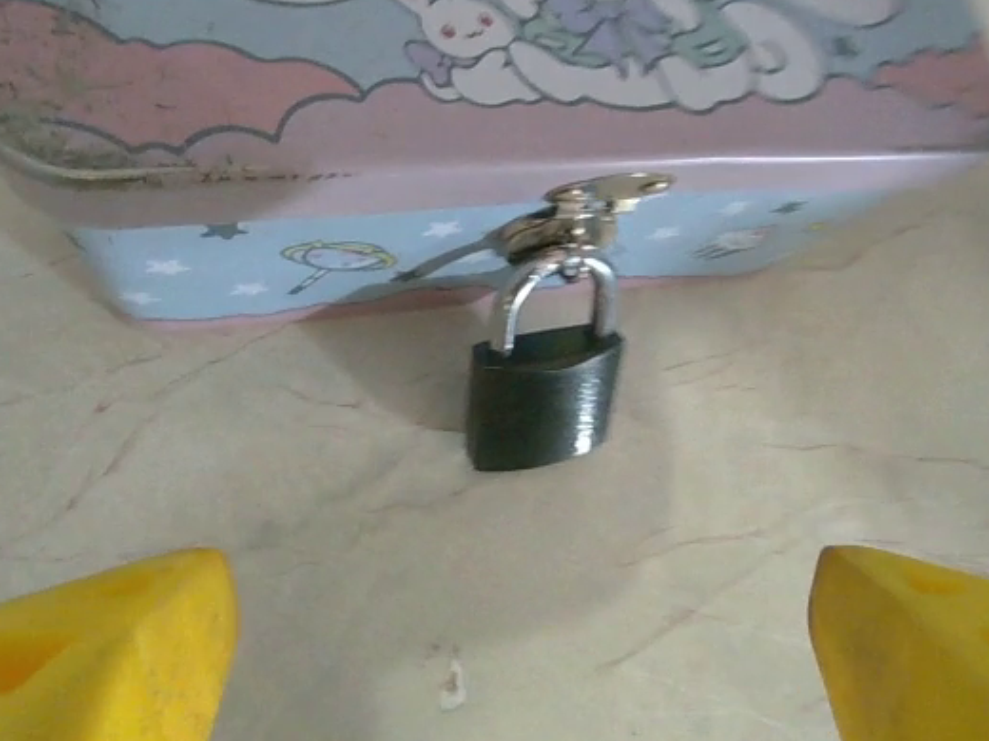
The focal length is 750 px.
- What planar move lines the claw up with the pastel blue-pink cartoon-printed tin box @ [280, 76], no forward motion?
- left: 3.4 centimetres, up: 5.6 centimetres
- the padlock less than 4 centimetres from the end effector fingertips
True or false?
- false
